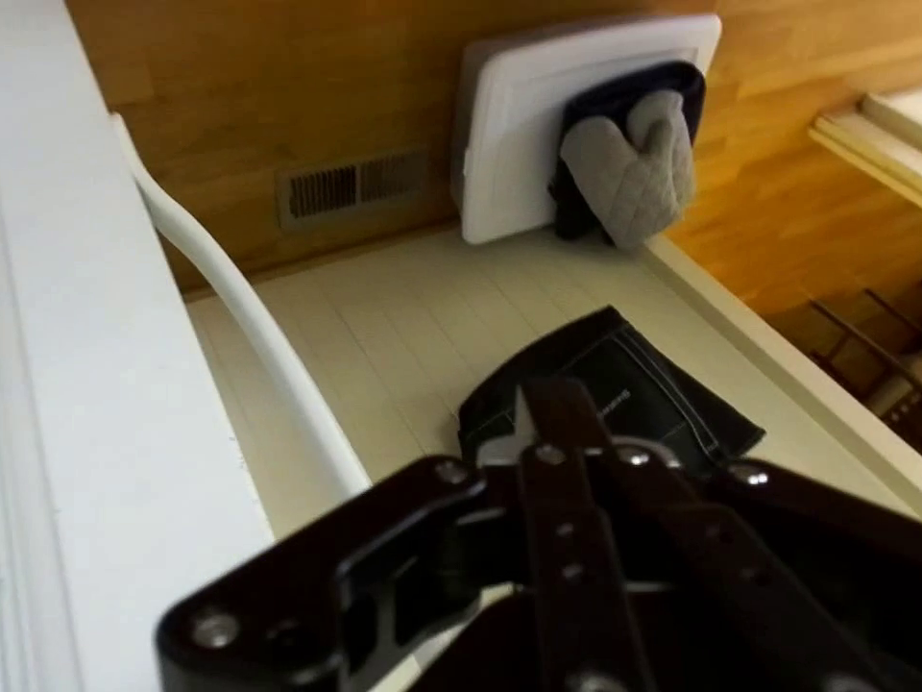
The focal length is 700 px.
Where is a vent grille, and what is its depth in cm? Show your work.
Position in the image: (332, 190)
Endpoints: (279, 202), (425, 175)
Apparent size = √((425 − 279)² + (202 − 175)²) = 148 px
True size ≈ 29.5 cm
Distance = focal length × true size ÷ apparent size = 700 × 29.5 ÷ 148 = 139.5 cm
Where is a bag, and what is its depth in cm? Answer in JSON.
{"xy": [657, 407], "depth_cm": 108.0}
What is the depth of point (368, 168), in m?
1.32
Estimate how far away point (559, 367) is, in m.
1.14
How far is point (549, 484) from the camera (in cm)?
11.9
